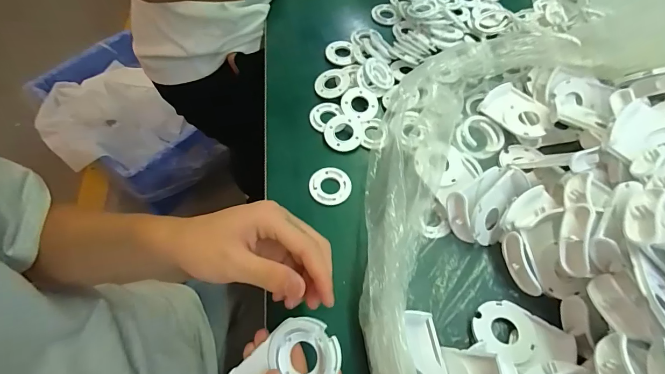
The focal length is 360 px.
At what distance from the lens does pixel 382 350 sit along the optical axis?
0.258 m

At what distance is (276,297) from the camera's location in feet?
0.925

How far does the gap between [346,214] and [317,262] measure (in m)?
0.128

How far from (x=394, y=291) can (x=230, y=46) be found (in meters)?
0.395

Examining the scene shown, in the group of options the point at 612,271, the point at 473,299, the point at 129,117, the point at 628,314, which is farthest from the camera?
the point at 129,117

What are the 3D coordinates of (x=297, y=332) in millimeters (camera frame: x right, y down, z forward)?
(-25, 104, 256)

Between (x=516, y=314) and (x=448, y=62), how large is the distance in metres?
0.289

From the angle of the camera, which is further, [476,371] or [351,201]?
[351,201]

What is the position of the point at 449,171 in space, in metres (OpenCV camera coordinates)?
(0.126, -0.017, 0.387)

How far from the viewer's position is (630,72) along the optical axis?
16.60 inches

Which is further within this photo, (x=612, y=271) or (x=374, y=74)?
(x=374, y=74)

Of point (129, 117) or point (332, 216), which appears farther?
point (129, 117)

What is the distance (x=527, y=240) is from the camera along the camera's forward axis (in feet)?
1.068

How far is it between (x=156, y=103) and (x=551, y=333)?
1.236m

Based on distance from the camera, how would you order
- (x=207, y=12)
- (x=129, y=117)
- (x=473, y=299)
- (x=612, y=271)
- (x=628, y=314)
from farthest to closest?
(x=129, y=117)
(x=207, y=12)
(x=473, y=299)
(x=612, y=271)
(x=628, y=314)

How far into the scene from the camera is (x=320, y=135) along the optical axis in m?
0.421

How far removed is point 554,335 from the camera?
0.314 m

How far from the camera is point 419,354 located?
11.59 inches

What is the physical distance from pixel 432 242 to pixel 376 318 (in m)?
0.112

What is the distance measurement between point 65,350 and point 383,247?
0.316 metres

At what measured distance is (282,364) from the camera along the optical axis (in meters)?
0.254

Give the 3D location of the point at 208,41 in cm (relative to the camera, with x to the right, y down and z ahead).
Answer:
(-16.8, -19.7, 48.5)

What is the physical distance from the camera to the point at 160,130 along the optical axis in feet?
4.025
